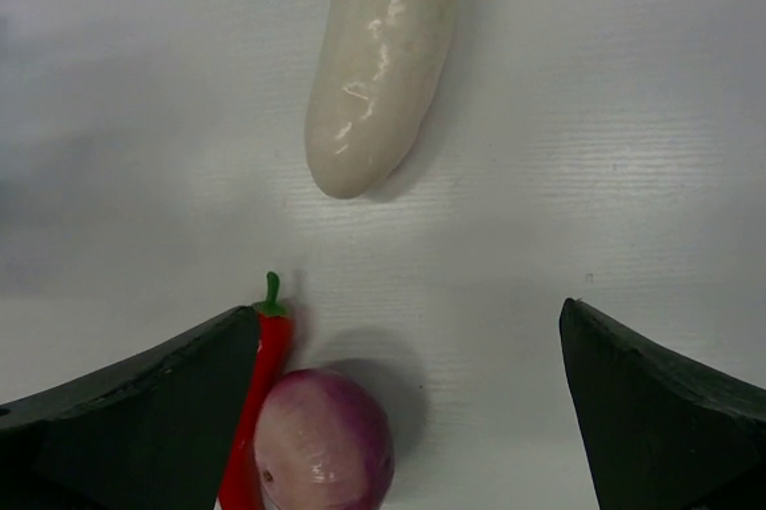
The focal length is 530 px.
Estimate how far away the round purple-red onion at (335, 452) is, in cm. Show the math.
Real size ≈ 6.4 cm
Edge pixels: (255, 452), (393, 452)
Apparent size = 393 - 255 = 138 px
Distance = focal length * real size / apparent size = 530 * 6.4 / 138 = 24.6 cm
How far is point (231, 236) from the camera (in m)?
0.298
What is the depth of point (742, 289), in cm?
25.0
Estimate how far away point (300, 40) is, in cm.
28.4
